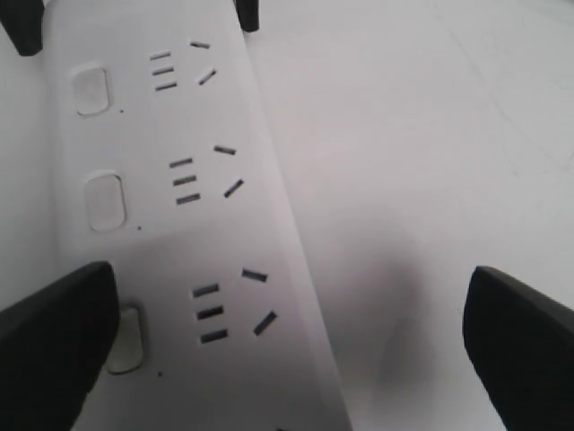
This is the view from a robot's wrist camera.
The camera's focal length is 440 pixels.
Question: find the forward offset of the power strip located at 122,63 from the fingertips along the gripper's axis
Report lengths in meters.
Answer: 0.049 meters forward.

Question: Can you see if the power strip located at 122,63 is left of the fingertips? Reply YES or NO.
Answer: YES.

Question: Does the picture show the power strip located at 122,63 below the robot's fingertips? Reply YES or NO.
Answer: NO.

